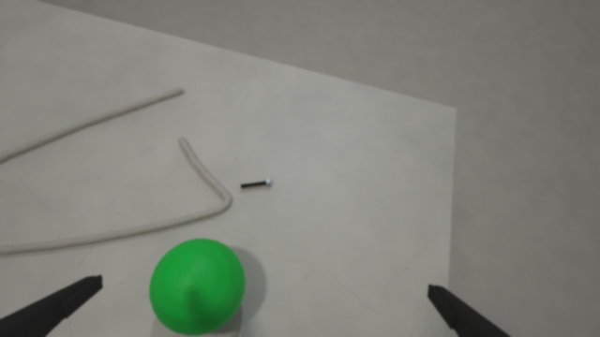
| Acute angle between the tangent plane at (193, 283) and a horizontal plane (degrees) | 10 |
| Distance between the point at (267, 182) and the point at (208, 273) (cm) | 9.1 |
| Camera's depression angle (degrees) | 61 |
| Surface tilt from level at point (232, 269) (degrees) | 54 |
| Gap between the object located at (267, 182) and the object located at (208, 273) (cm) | 5.1 |
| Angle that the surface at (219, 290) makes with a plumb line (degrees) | 51 |
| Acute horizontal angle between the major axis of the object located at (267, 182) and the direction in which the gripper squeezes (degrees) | 12 |
